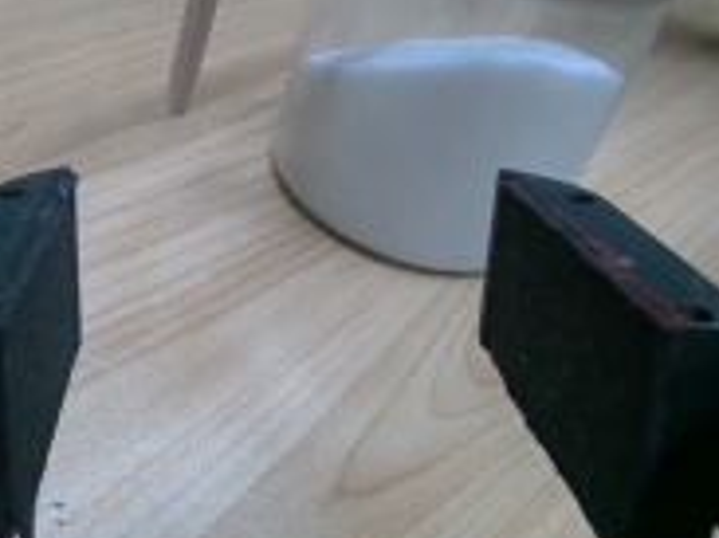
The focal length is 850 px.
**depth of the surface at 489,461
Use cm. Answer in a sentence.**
In this image, the depth of the surface at 489,461 is roughly 17.9 cm.

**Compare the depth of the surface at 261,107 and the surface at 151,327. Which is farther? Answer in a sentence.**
Measured from the camera, the farther of the surface at 261,107 and the surface at 151,327 is the surface at 261,107.

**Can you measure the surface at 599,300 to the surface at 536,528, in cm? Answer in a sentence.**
Going straight from the surface at 599,300 to the surface at 536,528 covers 9.7 cm.

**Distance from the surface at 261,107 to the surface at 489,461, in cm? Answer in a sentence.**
Taking depth into account, the surface at 489,461 and the surface at 261,107 are 12.5 cm apart.

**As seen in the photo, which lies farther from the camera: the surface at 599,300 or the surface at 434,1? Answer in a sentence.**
From the camera's viewpoint, the farther of the surface at 599,300 and the surface at 434,1 is the surface at 434,1.

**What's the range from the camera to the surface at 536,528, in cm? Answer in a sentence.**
The camera is separated from the surface at 536,528 by 17.0 cm.

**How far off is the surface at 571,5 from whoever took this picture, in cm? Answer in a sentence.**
The distance from the camera to the surface at 571,5 is 17.2 cm.

